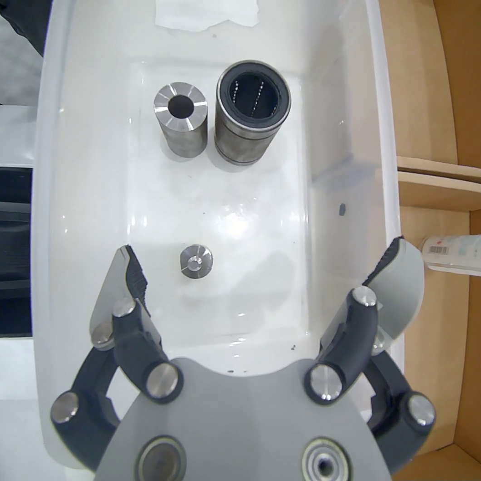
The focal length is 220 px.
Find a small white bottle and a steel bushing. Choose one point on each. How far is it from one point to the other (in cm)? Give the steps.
Small white bottle: at (479, 253), depth ≈ 18.2 cm
Steel bushing: at (180, 117), depth ≈ 16.6 cm
Offset across the image ≈ 28.3 cm
Depth offset = 18.2 - 16.6 = 1.6 cm
Straight-line distance = √(offset across the image² + depth offset²) = √(28.3² + 1.6²) = 28.3 cm
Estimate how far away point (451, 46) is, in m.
0.256
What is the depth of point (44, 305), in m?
0.095
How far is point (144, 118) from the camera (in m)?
0.199
